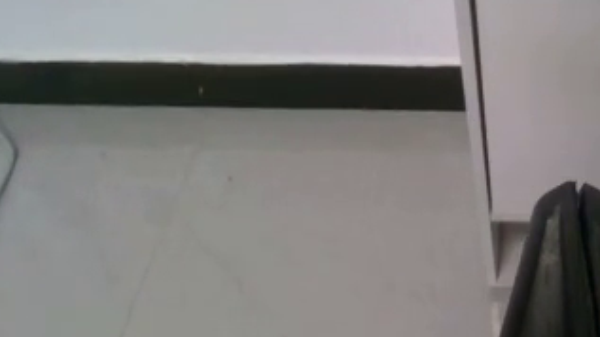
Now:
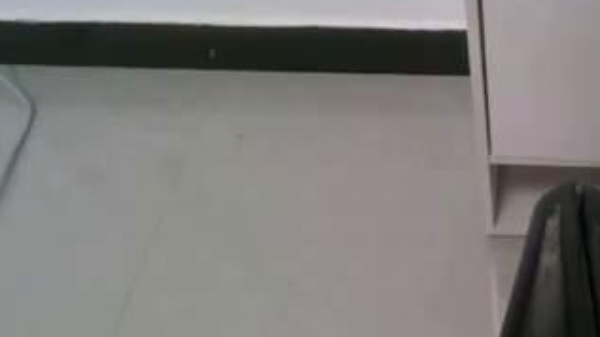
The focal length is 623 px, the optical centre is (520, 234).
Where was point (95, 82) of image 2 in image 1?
[80, 121]
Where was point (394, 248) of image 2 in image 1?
[390, 302]
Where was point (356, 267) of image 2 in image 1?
[350, 323]
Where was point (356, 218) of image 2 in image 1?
[350, 269]
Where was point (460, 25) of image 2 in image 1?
[455, 60]
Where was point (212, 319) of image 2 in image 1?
out of view
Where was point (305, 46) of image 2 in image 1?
[297, 83]
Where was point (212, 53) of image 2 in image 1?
[201, 91]
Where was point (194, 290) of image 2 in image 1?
out of view
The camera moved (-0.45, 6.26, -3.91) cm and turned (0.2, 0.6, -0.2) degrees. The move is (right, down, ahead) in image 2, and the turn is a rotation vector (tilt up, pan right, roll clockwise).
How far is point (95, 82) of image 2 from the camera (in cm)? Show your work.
Same point in image 1: (80, 121)
Lens distortion: small
With the camera's turn undone = (80, 121) rotated by (-0.2, -0.6, 0.2) degrees = (71, 121)
Shift in y = 121 - 82 = 39 px
Pixels from centre = 121 - 234 = -113 px
Depth = (focal length × move down - pixels from centre × move ahead) / shift = (623 × 6.26 - (-113) × (-3.91)) / 39 = (3899.98 - 441.83) / 39 = 3458.15 / 39 = 88.7 cm
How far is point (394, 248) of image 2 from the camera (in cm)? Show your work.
Same point in image 1: (390, 302)
Lens distortion: small
With the camera's turn undone = (390, 302) rotated by (-0.2, -0.6, 0.2) degrees = (383, 304)
Shift in y = 304 - 248 = 56 px
Pixels from centre = 304 - 234 = 70 px
Depth = (focal length × move down - pixels from centre × move ahead) / shift = (623 × 6.26 - 70 × (-3.91)) / 56 = (3899.98 - (-273.7)) / 56 = 4173.68 / 56 = 74.5 cm
